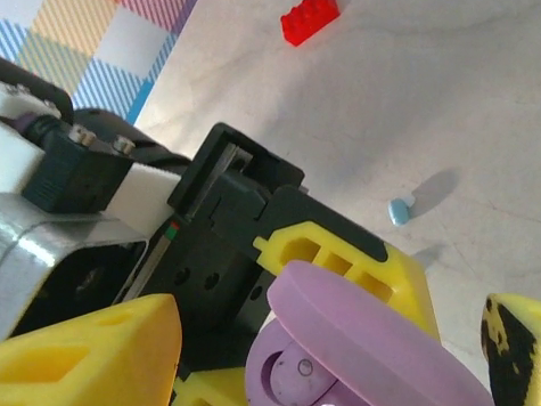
how to center the jaws on the pink earbud at (x=298, y=380)? left or right, up or down, how much
Measure in inches. Just the number. Use signs: + is right and down.

-0.3, 1.3

Along the gripper's forward direction, how far do the fingertips have left to the pink earbud at (x=298, y=380)? Measure in inches. Just the number.

0.4

